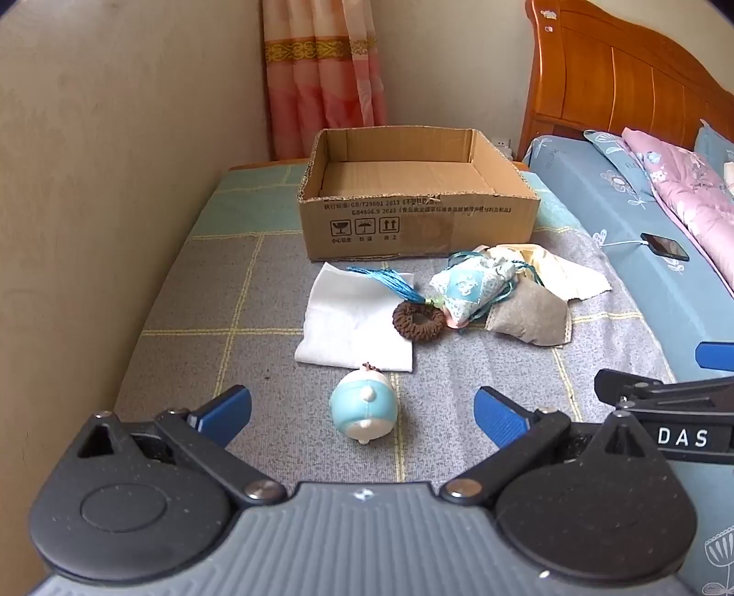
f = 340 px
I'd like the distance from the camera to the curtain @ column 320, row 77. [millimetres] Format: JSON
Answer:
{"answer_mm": 761}
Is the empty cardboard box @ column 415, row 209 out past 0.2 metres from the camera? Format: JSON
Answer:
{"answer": true}
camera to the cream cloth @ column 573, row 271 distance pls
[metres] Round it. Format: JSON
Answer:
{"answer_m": 0.34}
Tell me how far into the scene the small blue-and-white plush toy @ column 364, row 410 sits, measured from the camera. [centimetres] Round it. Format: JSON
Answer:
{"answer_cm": 21}
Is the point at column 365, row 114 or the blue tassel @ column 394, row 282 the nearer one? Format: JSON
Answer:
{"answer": "blue tassel @ column 394, row 282"}
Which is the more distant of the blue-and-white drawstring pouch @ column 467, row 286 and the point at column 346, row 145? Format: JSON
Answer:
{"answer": "point at column 346, row 145"}
